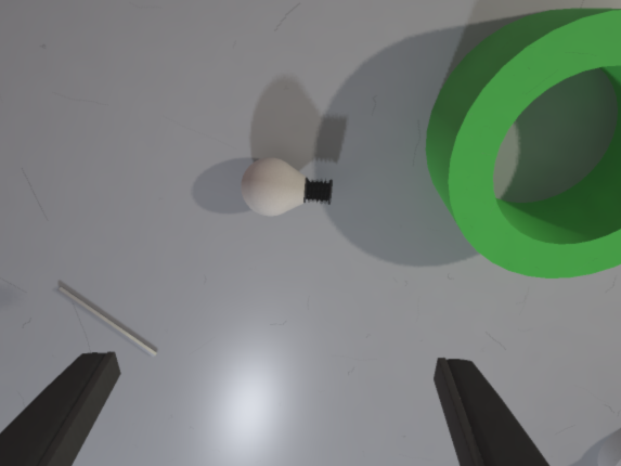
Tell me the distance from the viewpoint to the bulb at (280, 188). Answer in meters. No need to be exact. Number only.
0.21
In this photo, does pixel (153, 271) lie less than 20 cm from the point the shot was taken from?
no
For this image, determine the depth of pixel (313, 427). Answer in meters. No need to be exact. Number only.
0.33
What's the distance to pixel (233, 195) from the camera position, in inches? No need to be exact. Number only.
10
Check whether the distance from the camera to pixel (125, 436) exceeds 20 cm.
yes
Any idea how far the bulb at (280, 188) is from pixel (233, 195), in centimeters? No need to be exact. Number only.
4
